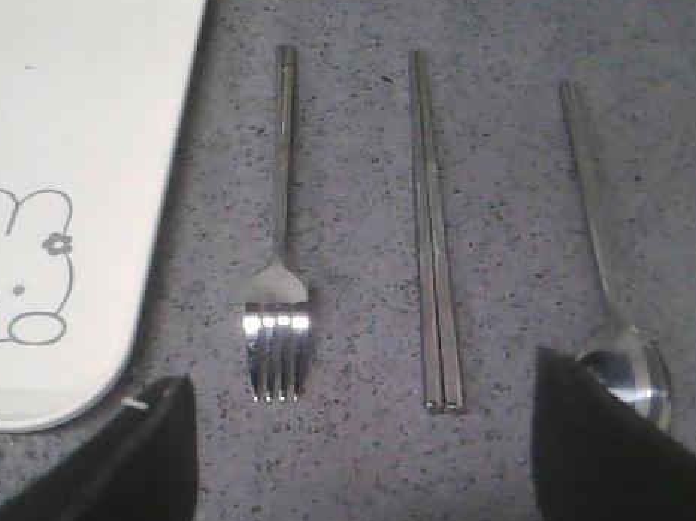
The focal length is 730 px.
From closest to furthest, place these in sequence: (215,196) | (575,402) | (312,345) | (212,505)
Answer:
(575,402)
(212,505)
(312,345)
(215,196)

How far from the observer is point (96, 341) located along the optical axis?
27.7cm

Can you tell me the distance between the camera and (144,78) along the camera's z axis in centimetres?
34.8

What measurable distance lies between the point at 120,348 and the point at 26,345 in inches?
1.47

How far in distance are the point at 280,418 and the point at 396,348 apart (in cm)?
5.1

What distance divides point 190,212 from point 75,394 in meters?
0.09

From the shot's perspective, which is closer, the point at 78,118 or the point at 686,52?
the point at 78,118

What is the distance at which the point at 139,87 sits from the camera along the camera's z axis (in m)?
0.34

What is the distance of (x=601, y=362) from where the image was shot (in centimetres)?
28.1

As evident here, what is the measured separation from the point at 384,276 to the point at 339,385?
0.164 ft

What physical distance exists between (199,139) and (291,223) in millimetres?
63

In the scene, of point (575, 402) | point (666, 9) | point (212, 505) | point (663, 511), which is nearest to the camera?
point (663, 511)

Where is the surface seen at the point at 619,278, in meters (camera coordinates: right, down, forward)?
(0.111, 0.007, 0.302)

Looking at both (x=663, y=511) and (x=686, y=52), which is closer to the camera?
(x=663, y=511)

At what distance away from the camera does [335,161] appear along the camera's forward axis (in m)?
0.33

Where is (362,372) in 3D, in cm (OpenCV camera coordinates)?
(0.5, 4.2, 27.8)

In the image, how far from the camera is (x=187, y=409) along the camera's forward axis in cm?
11.1

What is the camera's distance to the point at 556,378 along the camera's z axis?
10.8cm

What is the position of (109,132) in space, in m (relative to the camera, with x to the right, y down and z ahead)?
(-0.107, -0.058, 0.331)

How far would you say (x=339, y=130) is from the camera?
33.9 cm

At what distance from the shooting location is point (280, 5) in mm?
383

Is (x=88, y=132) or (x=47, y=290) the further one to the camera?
(x=88, y=132)

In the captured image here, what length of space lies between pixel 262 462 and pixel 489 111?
0.633 ft
